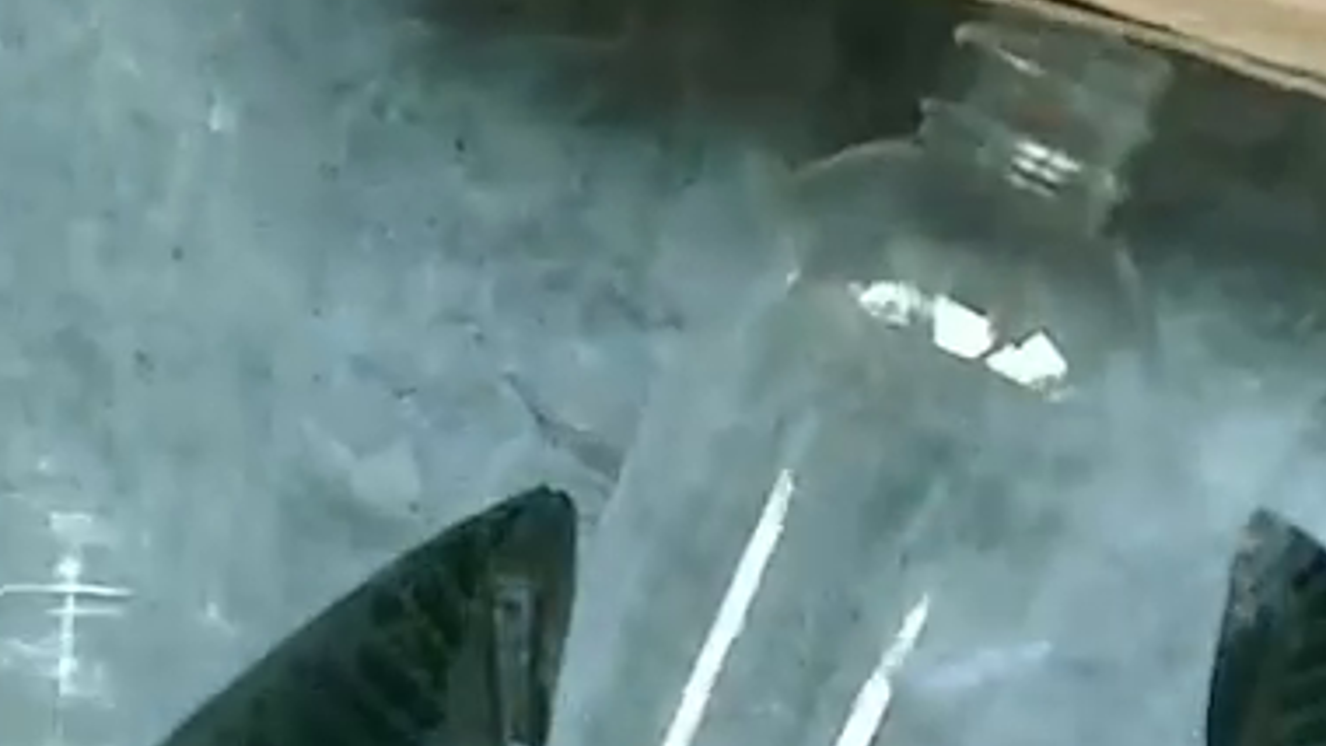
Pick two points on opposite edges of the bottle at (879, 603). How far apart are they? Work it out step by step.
Physical span ≈ 4.8 cm
Endpoints: (619, 484), (1041, 678)
Apparent span = √((1041 - 619)² + (678 - 484)²) = 464 px
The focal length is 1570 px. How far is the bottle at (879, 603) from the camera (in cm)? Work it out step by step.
Depth = focal length × physical span / apparent span = 1570 × 4.8 / 464 = 16.2 cm
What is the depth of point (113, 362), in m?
0.165
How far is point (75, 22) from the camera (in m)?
0.160
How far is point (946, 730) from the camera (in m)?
0.165
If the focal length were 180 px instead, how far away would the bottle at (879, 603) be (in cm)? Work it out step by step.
Depth = focal length × physical span / apparent span = 180 × 4.8 / 464 = 1.9 cm
